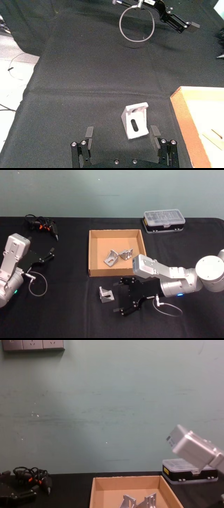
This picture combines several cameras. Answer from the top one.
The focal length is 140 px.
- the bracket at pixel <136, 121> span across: 0.04 m.
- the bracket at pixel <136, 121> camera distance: 0.23 m.
